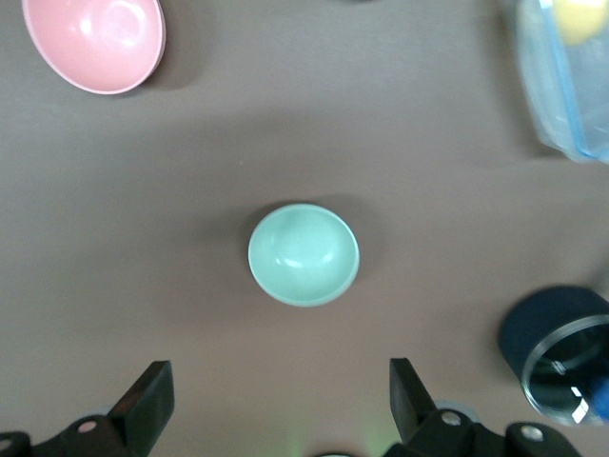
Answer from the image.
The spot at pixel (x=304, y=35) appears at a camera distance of 41 cm.
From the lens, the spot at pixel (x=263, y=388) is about 61 cm away.
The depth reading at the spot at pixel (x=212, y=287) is 54 cm.
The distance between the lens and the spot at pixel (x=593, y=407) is 43 cm.
